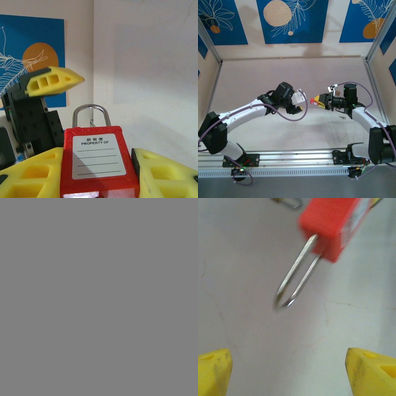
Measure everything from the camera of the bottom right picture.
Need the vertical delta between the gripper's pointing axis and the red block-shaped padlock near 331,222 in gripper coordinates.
7.0 cm up.
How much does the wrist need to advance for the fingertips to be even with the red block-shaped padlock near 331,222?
Around 0.9 cm.
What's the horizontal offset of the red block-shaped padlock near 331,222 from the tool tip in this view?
1.8 cm right.
